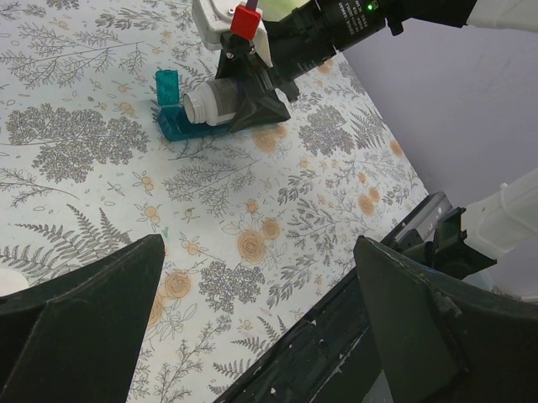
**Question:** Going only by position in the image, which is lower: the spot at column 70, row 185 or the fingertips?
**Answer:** the fingertips

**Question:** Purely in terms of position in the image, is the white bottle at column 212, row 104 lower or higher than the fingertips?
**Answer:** higher

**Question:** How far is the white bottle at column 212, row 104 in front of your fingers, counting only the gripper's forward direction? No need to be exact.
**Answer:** 0.24 meters

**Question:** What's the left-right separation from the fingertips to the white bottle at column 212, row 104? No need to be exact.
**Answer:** left by 0.06 meters

